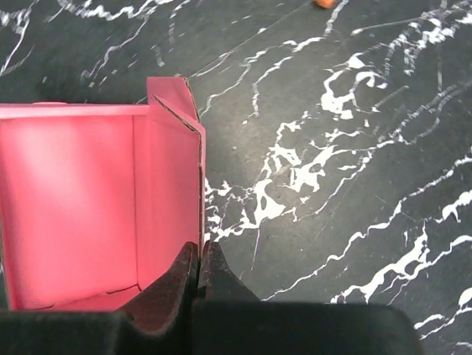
- lateral gap to the paper box @ (97, 166): 0.062 m to the left
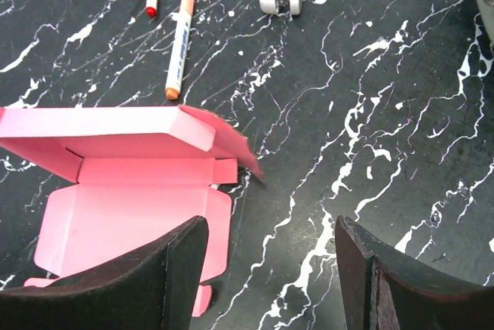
- lateral gap to the orange-tipped marker @ (185, 16): 0.088 m to the left
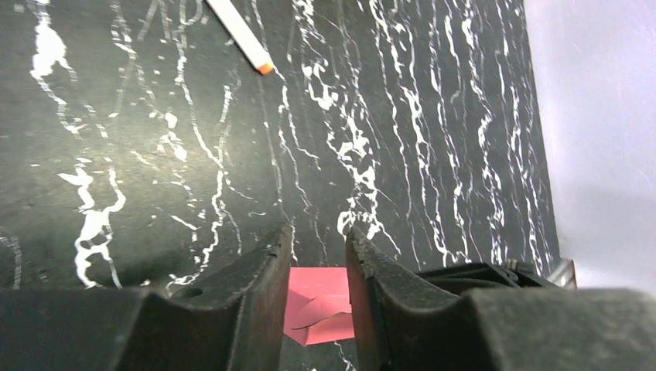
- lateral gap to the marker @ (258, 57): 0.044 m to the left
